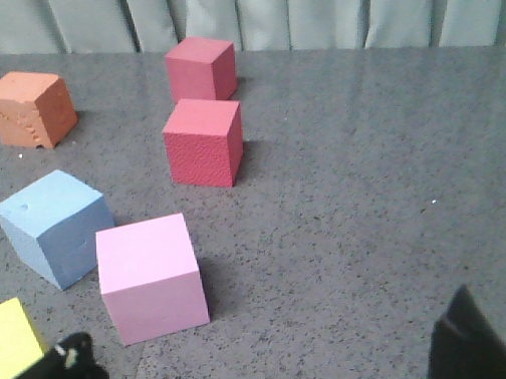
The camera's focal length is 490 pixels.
### Counting items across the picture from one side, which side, right or left, should you count from for the pink cube at (149, 270) to be counted before the blue block at (50, 221)?
right

### To nest the pink cube at (149, 270) onto the blue block at (50, 221), which horizontal direction must the pink cube at (149, 270) move as the camera sees it: right or left?
left

